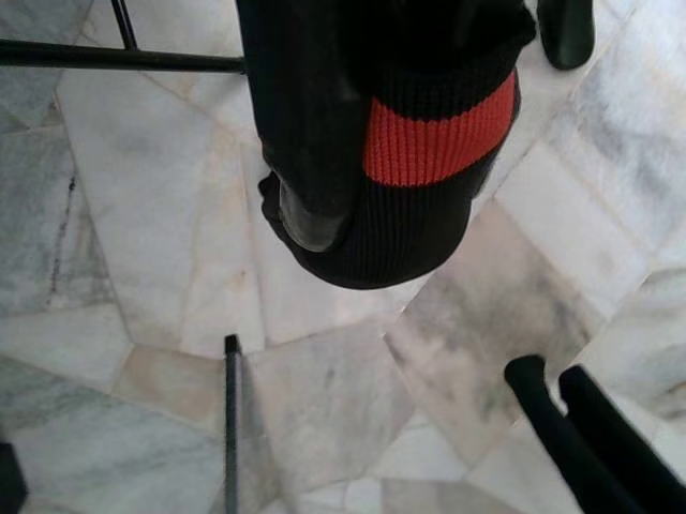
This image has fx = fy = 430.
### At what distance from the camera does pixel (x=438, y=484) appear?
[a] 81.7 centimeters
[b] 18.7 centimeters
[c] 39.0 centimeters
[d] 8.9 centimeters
[a]

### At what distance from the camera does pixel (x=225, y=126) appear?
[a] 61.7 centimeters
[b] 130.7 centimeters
[a]

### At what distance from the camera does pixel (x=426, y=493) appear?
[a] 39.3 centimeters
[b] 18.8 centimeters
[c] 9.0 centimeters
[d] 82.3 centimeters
[d]

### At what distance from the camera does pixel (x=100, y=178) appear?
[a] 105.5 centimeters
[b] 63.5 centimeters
[b]

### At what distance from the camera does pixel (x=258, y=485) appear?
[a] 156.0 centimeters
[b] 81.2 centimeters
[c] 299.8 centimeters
[b]

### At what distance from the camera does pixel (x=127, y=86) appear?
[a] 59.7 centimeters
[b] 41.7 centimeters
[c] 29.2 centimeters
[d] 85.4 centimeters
[a]

